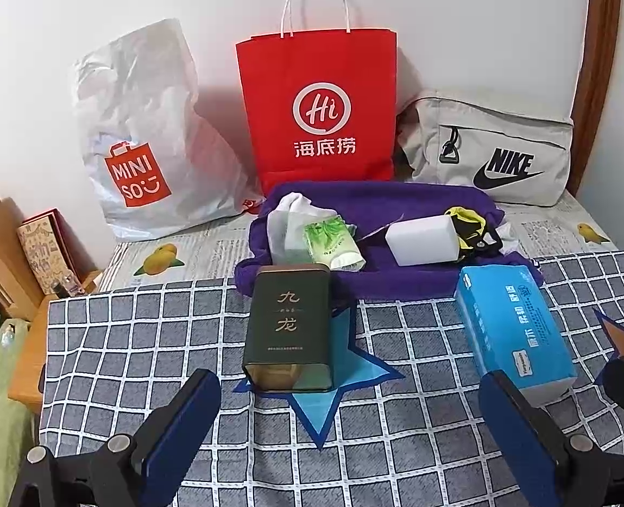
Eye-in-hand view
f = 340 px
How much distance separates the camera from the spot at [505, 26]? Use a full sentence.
Measured from the camera, the spot at [505, 26] is 18.4 inches away.
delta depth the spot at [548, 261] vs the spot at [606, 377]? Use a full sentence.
In this image, the spot at [548, 261] is behind the spot at [606, 377] by roughly 12.0 inches.
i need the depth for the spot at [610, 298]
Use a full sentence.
In camera coordinates, the spot at [610, 298] has a depth of 13.4 inches.
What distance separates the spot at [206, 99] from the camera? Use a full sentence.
From where the picture was taken, the spot at [206, 99] is about 21.9 inches away.
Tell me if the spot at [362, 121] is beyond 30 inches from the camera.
No.
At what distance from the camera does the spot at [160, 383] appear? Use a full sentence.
The spot at [160, 383] lies at roughly 12.9 inches from the camera.
